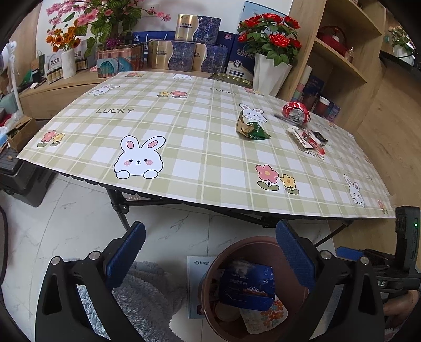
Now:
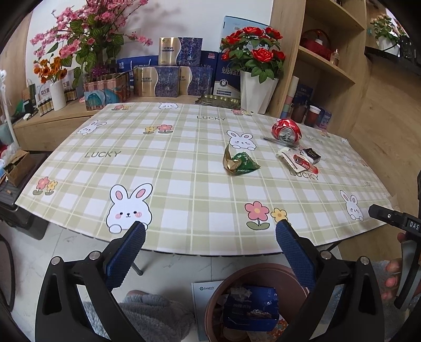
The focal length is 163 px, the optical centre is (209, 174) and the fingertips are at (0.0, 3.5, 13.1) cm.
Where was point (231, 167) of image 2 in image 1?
[245, 130]
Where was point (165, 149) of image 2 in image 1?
[179, 110]
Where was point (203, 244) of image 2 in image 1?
[214, 196]
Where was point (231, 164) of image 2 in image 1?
[244, 127]
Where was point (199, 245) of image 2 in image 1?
[210, 196]
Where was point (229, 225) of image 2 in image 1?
[240, 181]
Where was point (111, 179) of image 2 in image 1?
[122, 130]
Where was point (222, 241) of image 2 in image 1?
[233, 195]
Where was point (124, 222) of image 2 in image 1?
[133, 169]
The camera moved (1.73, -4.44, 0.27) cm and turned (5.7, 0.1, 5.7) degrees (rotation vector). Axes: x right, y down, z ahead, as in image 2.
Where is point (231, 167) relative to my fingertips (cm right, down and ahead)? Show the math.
Same point in image 1: (245, 130)
Lens distortion: too large to triangulate
Depth ≈ 28.2 cm
Right of the camera = (x - centre x) * depth / focal length = (231 - 209) * 28.2 / 163 = 3.8 cm
Down from the camera = (y - centre y) * depth / focal length = (167 - 174) * 28.2 / 163 = -1.2 cm
Offset = (right, down, depth) - fingertips = (3.8, -1.2, 28.2) - (0.0, 3.5, 13.1) = (3.8, -4.7, 15.1) cm
Between the fingers? no
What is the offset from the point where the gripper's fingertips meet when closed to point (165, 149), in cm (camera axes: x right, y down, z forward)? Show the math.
Same point in image 1: (179, 110)
Lens distortion: too large to triangulate
Depth ≈ 33.7 cm
Right of the camera ≈ -9.4 cm
Down from the camera ≈ -5.4 cm
Offset = (right, down, depth) - fingertips = (-9.4, -5.4, 33.7) - (0.0, 3.5, 13.1) = (-9.4, -8.9, 20.6) cm
Between the fingers? no
